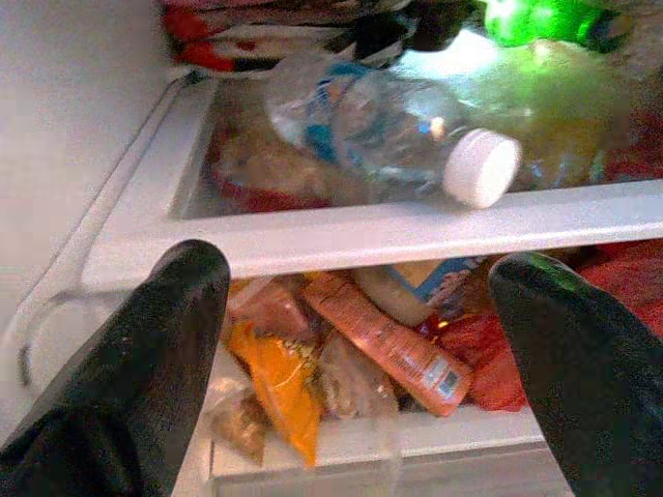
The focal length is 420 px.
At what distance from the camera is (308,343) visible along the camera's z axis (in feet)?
1.02

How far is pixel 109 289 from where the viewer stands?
15.9 centimetres

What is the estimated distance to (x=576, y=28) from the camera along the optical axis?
35.0 centimetres

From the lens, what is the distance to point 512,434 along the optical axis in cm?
31.7

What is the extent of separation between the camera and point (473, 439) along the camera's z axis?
31.8cm

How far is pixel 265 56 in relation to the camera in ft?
1.07

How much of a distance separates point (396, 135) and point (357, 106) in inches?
1.09

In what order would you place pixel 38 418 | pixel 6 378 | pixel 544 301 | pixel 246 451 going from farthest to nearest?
pixel 246 451
pixel 6 378
pixel 544 301
pixel 38 418

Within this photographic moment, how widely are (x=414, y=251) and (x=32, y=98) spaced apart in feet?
0.47

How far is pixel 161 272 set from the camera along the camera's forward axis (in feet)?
0.27

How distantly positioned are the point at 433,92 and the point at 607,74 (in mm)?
251

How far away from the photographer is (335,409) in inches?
12.53

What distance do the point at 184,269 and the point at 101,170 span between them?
0.12 m

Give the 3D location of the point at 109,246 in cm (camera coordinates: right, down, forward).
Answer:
(-8.8, 0.0, 16.4)

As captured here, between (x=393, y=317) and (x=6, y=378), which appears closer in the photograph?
(x=6, y=378)

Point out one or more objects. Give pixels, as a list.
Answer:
- clear water bottle [383,128]

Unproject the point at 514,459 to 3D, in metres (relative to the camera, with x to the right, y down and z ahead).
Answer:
(0.164, 0.195, 0.385)

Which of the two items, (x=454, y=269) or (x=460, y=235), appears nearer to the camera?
(x=460, y=235)
